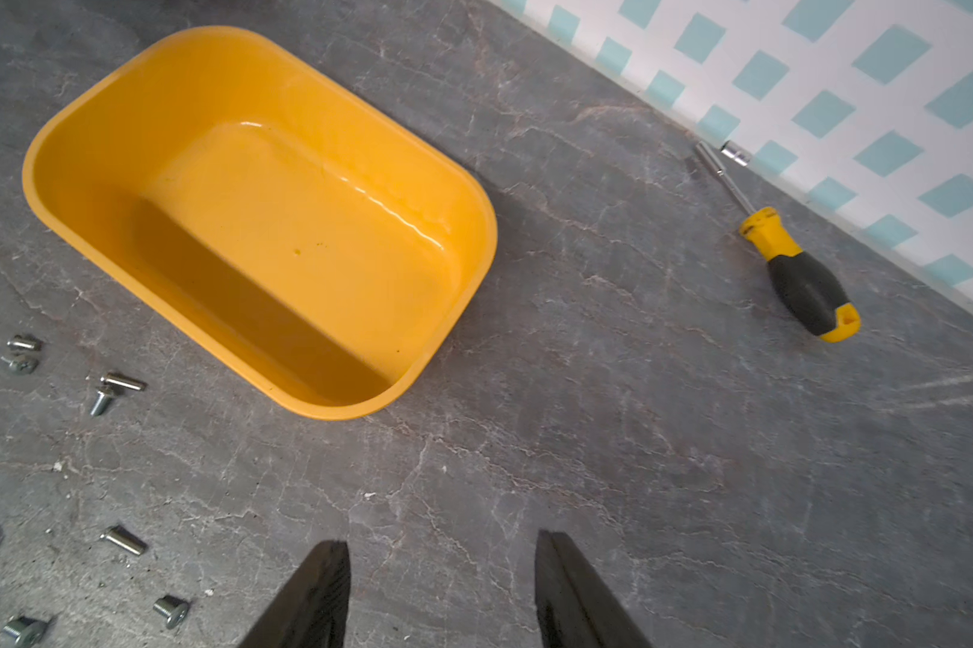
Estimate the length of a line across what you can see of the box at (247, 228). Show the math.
Actual span ≈ 17.3 cm
Edge pixels: (176, 326), (348, 91)
Apparent span = √((348 - 176)² + (326 - 91)²) = 291 px
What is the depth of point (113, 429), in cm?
24.0
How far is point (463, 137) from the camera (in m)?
0.34
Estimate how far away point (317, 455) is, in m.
0.25
